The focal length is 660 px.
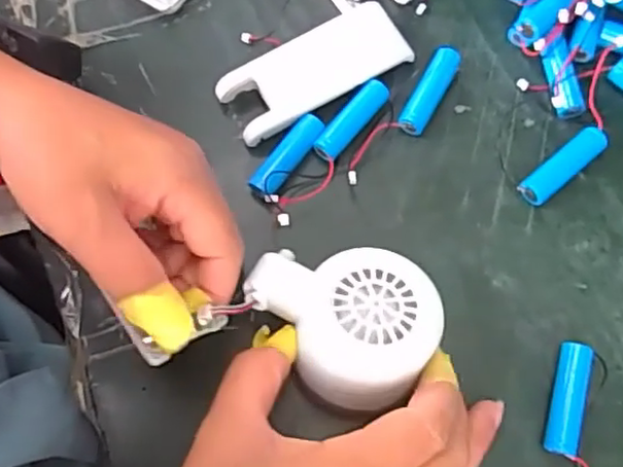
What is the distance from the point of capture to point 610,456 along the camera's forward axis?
30.6 cm

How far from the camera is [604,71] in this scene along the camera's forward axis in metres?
0.360

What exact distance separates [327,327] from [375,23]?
18.3 centimetres

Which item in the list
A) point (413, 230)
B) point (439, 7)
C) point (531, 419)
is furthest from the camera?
point (439, 7)

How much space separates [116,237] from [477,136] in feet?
0.660

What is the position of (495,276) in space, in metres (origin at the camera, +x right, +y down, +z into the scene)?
(0.093, 0.022, 0.335)

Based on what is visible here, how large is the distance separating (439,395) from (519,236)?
0.374 feet

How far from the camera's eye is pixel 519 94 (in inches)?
14.30

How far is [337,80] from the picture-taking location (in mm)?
353

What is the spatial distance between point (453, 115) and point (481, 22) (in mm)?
63

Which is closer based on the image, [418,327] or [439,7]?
[418,327]

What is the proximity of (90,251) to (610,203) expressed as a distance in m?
0.258

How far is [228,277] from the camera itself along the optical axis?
27.8cm

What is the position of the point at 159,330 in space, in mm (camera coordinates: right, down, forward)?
(-58, 37, 255)

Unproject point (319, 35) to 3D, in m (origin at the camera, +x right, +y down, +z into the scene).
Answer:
(0.004, -0.107, 0.359)

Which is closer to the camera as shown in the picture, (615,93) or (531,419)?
(531,419)

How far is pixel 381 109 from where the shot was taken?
1.171 ft

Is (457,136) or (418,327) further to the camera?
(457,136)

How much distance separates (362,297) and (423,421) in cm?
5.4

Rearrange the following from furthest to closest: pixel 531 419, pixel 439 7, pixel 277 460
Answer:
pixel 439 7 → pixel 531 419 → pixel 277 460

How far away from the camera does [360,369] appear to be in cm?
26.3

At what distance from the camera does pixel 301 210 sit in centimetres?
35.8

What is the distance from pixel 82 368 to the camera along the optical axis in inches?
12.90
